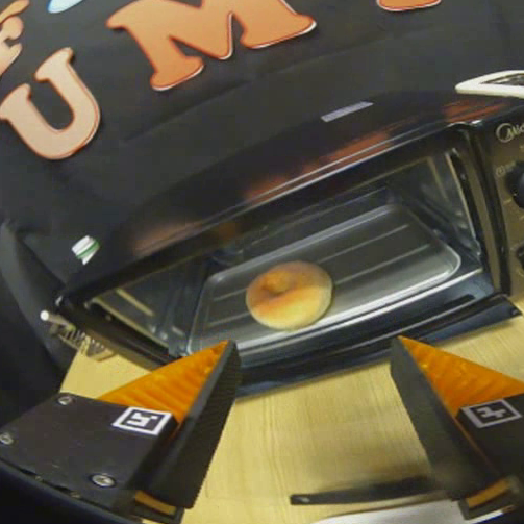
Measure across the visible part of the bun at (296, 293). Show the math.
Physical size ≈ 7.0 cm
Edge pixels: (248, 311), (332, 281)
Size in the image = √((332 - 248)² + (311 - 281)²) = 89 px
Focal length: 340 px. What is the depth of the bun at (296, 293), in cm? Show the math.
Distance from the camera = focal length × physical size / size in the image = 340 × 7.0 / 89 = 26.7 cm
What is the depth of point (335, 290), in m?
0.265
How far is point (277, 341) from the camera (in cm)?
24.3
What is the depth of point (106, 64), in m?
0.507
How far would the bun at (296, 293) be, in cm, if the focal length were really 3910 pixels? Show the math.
Distance from the camera = focal length × physical size / size in the image = 3910 × 7.0 / 89 = 307.5 cm
